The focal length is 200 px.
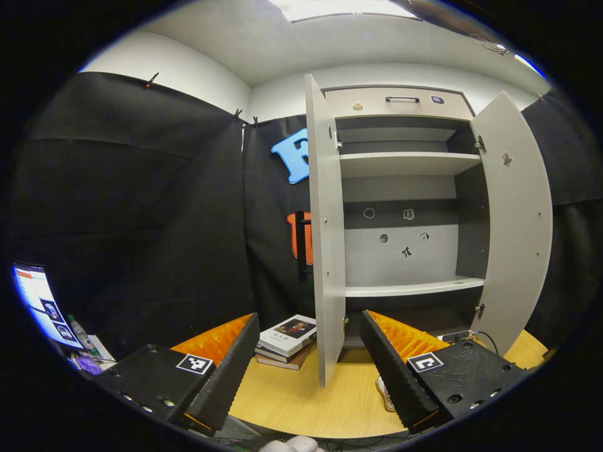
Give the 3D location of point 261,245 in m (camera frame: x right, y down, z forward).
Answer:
(-0.197, 0.107, 0.971)

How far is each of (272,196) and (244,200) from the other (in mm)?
157

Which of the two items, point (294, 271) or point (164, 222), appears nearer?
point (164, 222)

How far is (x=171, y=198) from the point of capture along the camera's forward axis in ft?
2.33

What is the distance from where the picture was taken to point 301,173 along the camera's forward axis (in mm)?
940

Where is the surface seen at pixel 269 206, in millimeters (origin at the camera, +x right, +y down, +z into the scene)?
(-156, -106, 969)

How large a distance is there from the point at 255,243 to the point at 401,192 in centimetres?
73.3

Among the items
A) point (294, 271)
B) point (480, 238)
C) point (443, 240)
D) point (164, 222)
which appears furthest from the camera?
point (294, 271)

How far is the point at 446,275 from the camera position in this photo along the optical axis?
429mm

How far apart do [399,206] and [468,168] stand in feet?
0.72

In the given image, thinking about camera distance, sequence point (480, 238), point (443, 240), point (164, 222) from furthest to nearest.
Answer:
point (164, 222)
point (443, 240)
point (480, 238)

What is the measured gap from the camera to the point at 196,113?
2.551 ft

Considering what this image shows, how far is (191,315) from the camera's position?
28.24 inches

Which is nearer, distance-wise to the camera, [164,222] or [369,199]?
[369,199]

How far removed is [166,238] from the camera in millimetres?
684

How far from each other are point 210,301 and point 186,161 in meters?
0.74

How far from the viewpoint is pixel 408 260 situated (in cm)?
45.9

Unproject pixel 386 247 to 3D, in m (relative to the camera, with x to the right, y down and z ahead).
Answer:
(0.216, 0.063, 0.474)

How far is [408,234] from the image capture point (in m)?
0.46

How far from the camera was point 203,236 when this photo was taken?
83.6cm

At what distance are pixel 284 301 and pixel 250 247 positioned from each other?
0.36 meters

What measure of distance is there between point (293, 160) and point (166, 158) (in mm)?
607

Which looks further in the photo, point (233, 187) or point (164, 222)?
point (233, 187)
